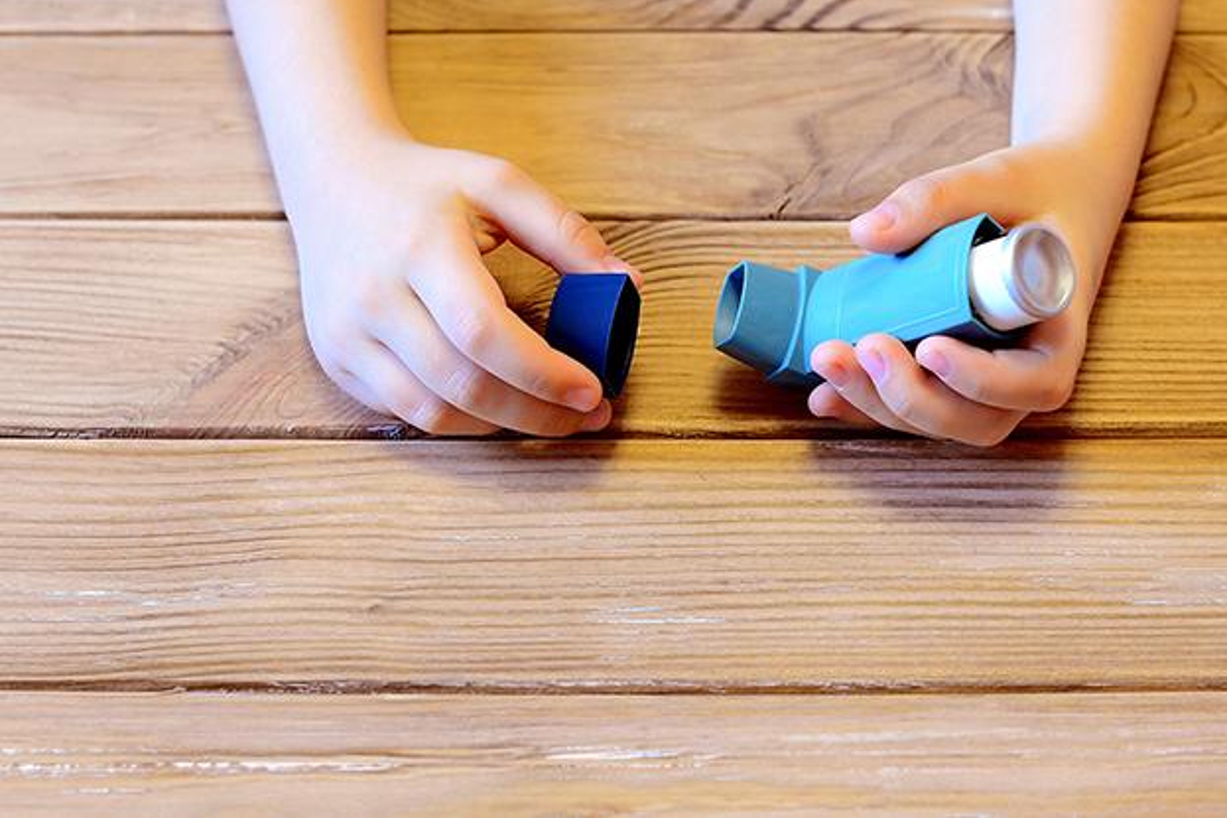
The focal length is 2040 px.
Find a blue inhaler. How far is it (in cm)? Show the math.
Pixel: (895, 298)
Edges: (713, 330), (1072, 267)
Apparent size = sqrt((1072 - 713)^2 + (330 - 267)^2) = 364 px
True size: about 8.3 cm
Depth = focal length * true size / apparent size = 2040 * 8.3 / 364 = 46.5 cm
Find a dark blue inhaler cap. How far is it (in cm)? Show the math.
Pixel: (597, 324)
Edges: (583, 274), (615, 395)
Apparent size = sqrt((615 - 583)^2 + (395 - 274)^2) = 125 px
True size: about 3.0 cm
Depth = focal length * true size / apparent size = 2040 * 3.0 / 125 = 49.0 cm
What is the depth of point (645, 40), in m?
0.569
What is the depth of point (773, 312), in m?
0.491
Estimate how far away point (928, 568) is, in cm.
49.0
